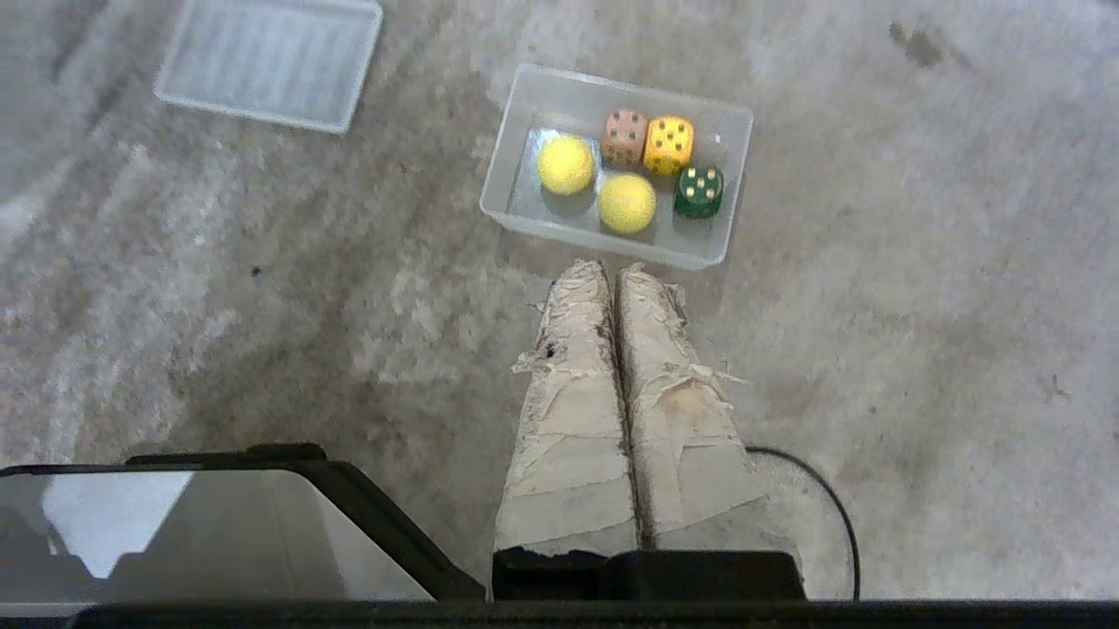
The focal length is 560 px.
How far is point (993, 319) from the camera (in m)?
0.627
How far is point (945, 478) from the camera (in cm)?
60.4
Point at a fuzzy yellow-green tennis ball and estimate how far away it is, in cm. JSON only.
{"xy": [565, 160], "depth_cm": 62.0}
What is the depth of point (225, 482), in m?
0.393
